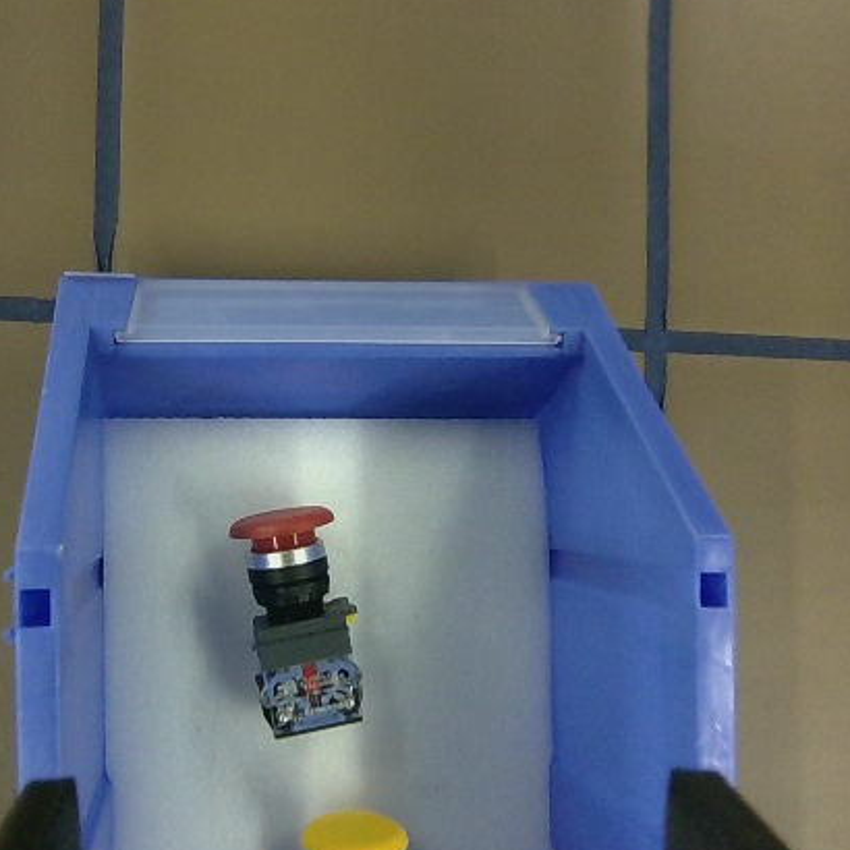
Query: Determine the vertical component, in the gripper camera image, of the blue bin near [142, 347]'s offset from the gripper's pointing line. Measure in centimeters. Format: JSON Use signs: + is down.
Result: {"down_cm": -7.3}
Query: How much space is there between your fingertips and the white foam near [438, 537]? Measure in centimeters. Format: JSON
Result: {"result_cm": 25.8}
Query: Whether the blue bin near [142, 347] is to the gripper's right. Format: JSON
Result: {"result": false}
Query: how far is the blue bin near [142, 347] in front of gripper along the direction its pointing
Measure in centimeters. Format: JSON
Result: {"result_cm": 20.4}
